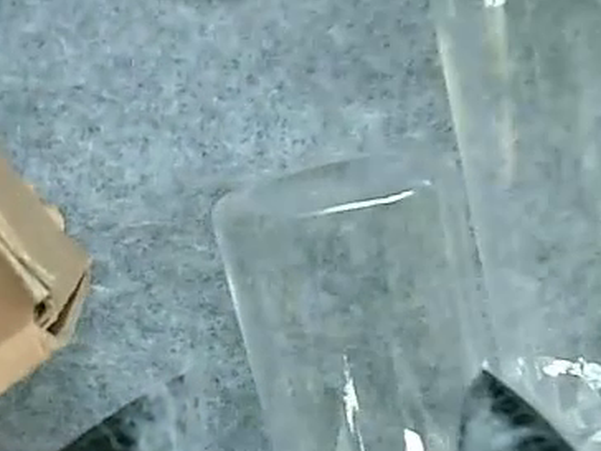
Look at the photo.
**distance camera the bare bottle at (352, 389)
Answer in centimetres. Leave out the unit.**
15.5

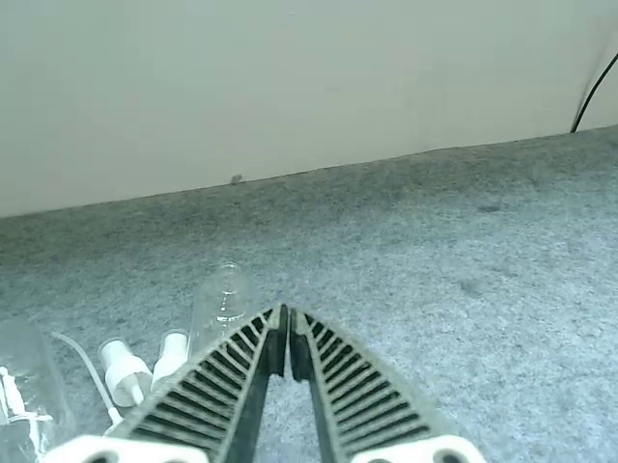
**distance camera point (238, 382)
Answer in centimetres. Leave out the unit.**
10.0

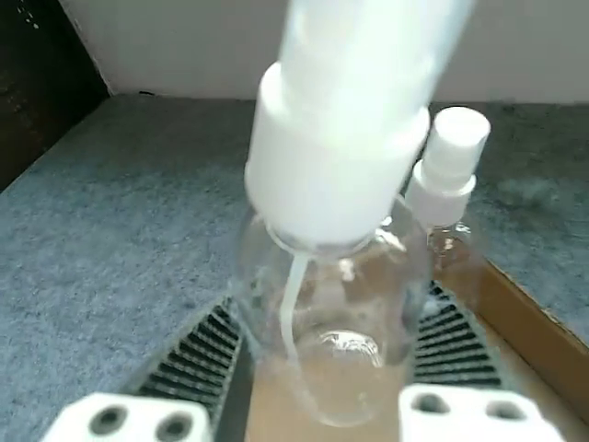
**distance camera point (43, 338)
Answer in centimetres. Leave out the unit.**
29.1

